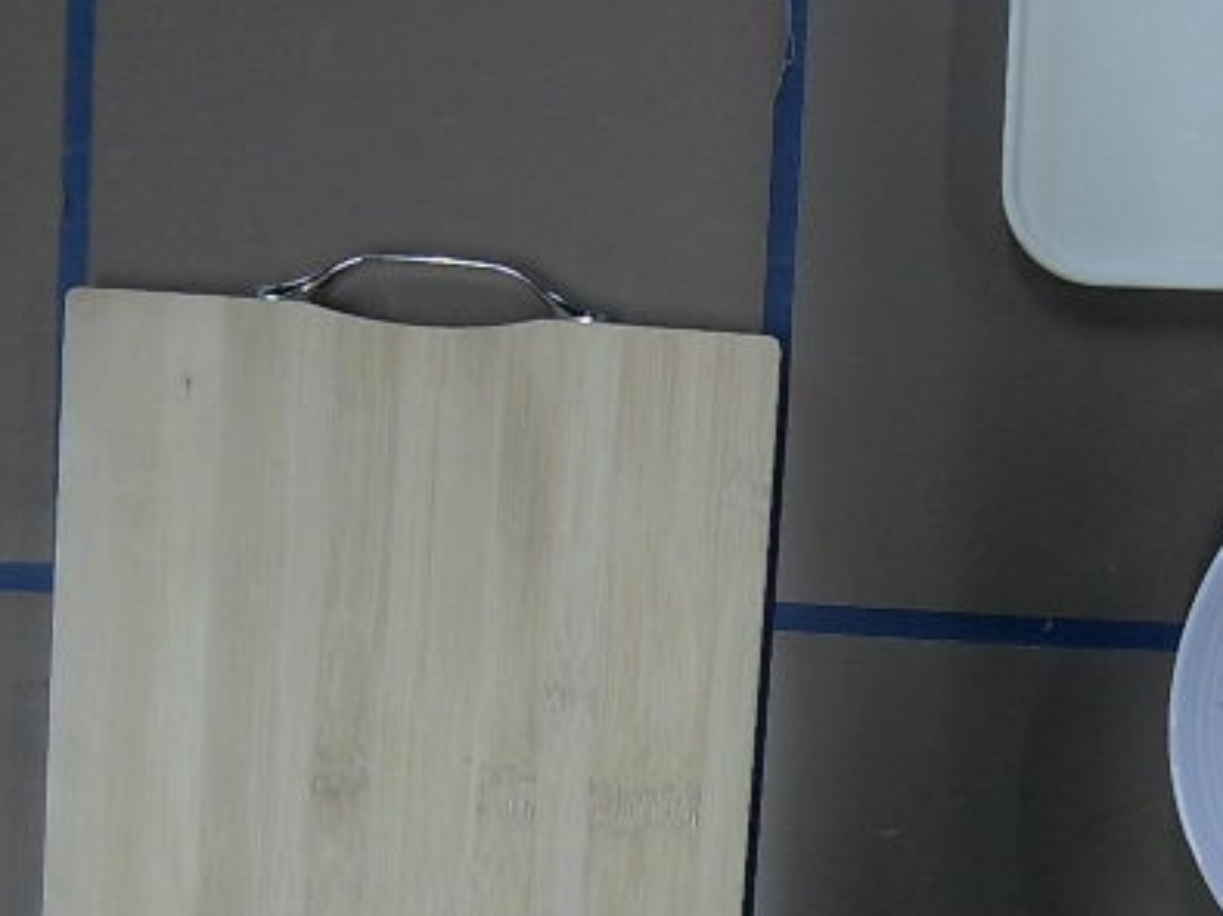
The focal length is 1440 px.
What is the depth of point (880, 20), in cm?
48.6
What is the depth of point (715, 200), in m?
0.49
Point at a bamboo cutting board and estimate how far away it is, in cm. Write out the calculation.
Position in the image: (408, 597)
Opposite edges: (49, 764), (746, 811)
Size in pixels = sqrt((746 - 49)^2 + (811 - 764)^2) = 699 px
Real size: about 24.3 cm
Distance = focal length * real size / size in pixels = 1440 * 24.3 / 699 = 50.1 cm
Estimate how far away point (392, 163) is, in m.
0.49
